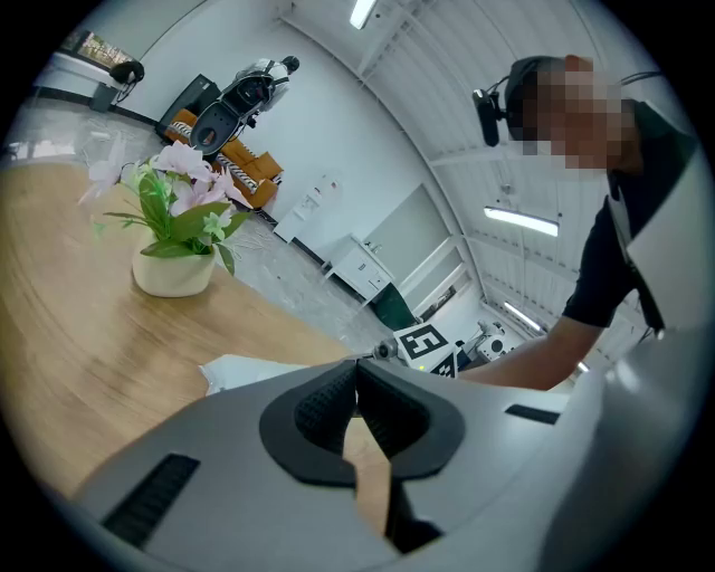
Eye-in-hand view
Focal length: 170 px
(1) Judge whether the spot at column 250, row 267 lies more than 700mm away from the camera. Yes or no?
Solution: Yes
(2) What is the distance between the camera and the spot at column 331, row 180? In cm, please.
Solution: Around 224.7cm
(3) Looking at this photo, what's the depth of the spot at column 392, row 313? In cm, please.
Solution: Around 324.3cm
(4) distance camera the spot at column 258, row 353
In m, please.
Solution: Around 0.246m
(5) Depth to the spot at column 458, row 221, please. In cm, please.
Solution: Around 329.1cm
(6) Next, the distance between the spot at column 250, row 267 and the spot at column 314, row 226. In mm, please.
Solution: Around 1713mm
